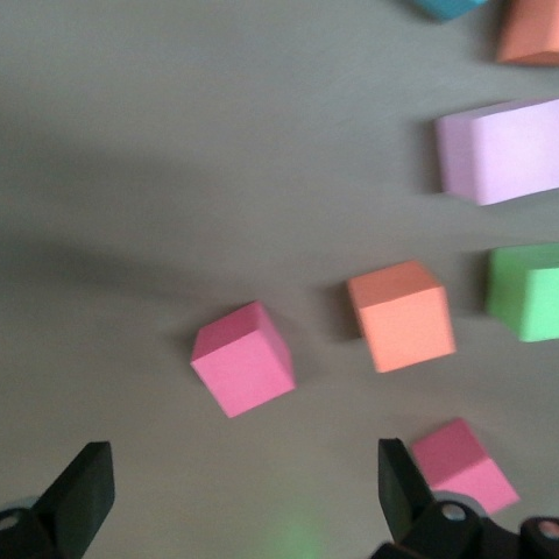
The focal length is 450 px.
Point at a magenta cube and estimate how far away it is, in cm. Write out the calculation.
Position in the image: (241, 358)
Edges: (221, 319), (262, 402)
Span in pixels = sqrt((262 - 221)**2 + (402 - 319)**2) = 93 px
Real span ~ 7.6 cm
Depth = focal length * real span / span in pixels = 450 * 7.6 / 93 = 36.8 cm
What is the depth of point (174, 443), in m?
0.44
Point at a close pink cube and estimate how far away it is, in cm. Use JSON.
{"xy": [453, 462], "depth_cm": 40.0}
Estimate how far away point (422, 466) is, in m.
0.42
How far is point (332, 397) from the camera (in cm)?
42.6
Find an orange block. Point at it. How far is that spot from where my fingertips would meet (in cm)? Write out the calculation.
Where the fingertips would meet: pixel (246, 445), depth ~ 16.4 cm
Orange block: pixel (398, 302), depth ~ 32.8 cm
Forward = object depth - fingertip depth = 32.8 - 16.4 = 16.4 cm
Right of the fingertips ~ 10.0 cm
Down from the fingertips ~ -4.5 cm
Total distance = sqrt(forward**2 + right**2 + down**2) = sqrt(16.4**2 + 10.0**2 + (-4.5)**2) = 19.7 cm
